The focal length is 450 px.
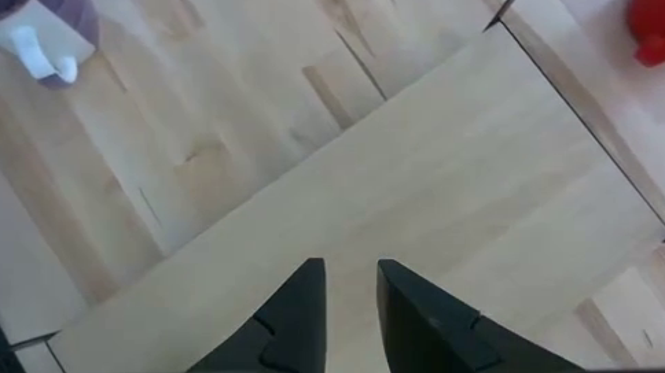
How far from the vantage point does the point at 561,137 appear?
0.330m

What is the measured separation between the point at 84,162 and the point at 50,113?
0.054 m

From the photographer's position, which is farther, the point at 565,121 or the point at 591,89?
the point at 591,89

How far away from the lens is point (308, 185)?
324mm

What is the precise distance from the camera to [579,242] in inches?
12.61

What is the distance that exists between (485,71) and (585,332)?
220 millimetres

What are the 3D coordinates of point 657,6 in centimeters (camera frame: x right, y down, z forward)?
(24.8, -13.7, 35.1)

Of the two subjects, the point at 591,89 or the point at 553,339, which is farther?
the point at 591,89

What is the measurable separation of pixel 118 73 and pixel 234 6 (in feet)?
0.376

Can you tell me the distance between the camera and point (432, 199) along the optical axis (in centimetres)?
32.4

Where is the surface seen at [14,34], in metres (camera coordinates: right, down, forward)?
(-0.209, -0.100, 0.288)

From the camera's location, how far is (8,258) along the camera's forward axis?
35.5cm

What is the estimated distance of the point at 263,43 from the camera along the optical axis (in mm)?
385

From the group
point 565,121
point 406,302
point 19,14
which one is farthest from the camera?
point 565,121

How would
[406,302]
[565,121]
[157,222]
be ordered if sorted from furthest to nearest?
[157,222]
[565,121]
[406,302]

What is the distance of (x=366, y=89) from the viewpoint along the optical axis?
0.380 m

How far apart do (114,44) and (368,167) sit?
0.247 metres

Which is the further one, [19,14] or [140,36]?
[140,36]

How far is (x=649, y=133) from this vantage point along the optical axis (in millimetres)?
379

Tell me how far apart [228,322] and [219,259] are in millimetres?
45

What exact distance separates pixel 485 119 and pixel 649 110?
0.162m

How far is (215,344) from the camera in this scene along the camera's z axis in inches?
12.14

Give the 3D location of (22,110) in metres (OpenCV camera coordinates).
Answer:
(-0.264, -0.065, 0.373)
